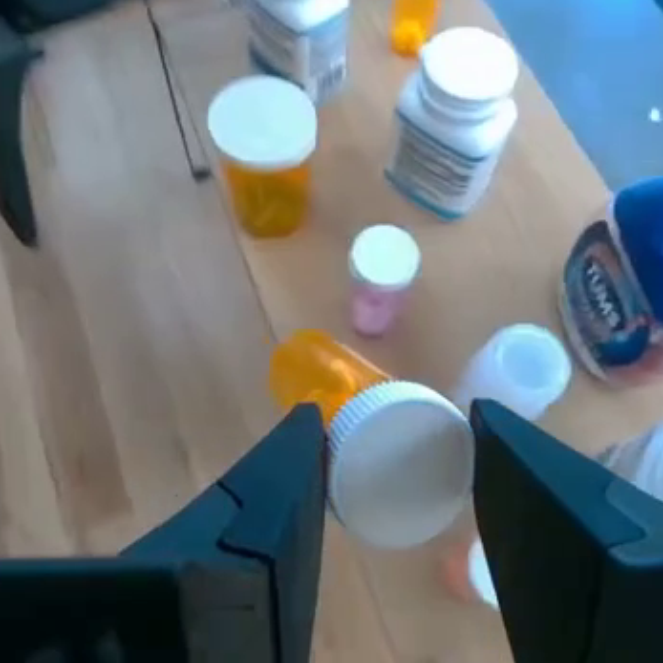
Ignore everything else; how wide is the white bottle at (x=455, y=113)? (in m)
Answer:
0.050 m, roughly.
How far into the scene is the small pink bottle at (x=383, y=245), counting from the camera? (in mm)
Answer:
241 mm or so.
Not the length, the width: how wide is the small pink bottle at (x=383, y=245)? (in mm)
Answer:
About 23 mm.
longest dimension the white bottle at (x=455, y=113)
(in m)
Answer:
I'd guess 0.086 m.
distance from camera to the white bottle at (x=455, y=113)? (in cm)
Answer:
25.7 cm or so.
